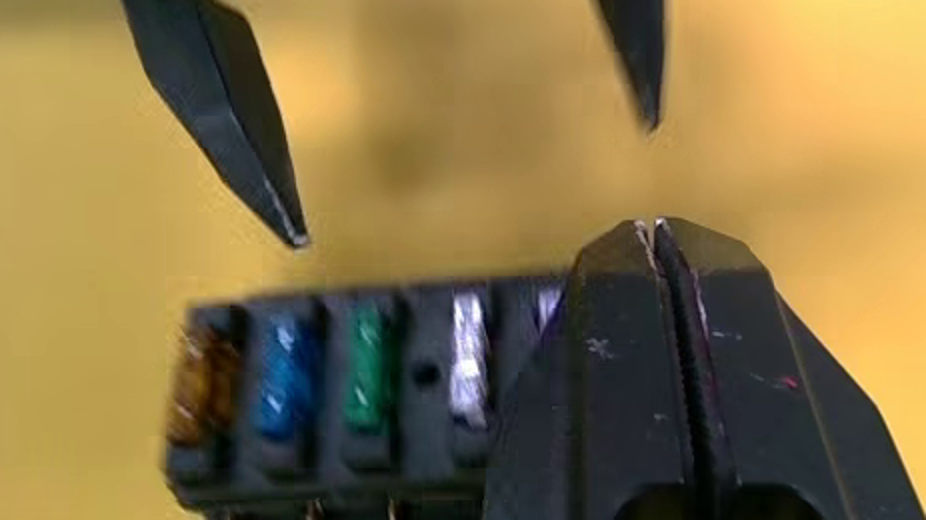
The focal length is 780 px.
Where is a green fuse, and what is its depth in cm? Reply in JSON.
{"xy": [371, 391], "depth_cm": 13.6}
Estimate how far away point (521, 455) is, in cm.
6.1
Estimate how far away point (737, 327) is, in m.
0.070
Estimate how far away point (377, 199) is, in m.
0.180
